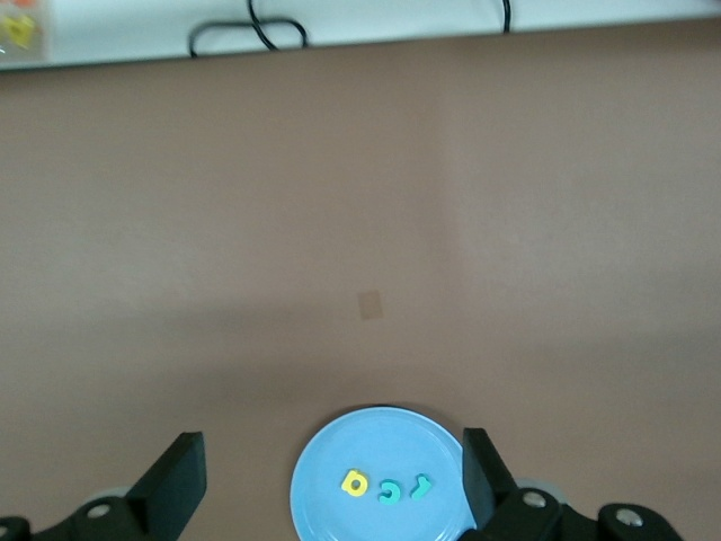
point (x=110, y=211) depth value - 0.486 m
distance from camera to point (x=198, y=63) - 0.477 m
point (x=110, y=211) to point (x=11, y=346) straight line - 0.194 m
camera-to-point (x=11, y=346) distance - 0.494 m
straight-line distance point (x=248, y=170) to point (x=80, y=473) - 0.393 m
measured depth of point (x=107, y=177) - 0.486 m
dist point (x=198, y=63) to point (x=103, y=52) - 0.109 m
point (x=80, y=473) depth value - 0.493 m
